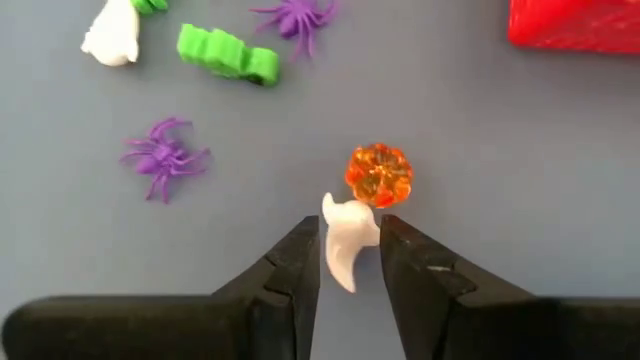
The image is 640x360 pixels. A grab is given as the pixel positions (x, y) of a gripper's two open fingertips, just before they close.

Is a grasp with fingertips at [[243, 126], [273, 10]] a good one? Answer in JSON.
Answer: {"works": true}

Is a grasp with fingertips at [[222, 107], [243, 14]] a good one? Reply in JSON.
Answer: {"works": true}

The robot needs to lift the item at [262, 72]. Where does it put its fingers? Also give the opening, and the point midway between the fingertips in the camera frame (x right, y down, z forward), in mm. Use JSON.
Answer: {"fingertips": [[224, 104], [246, 18]], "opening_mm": 34, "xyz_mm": [-31, -44, 122]}

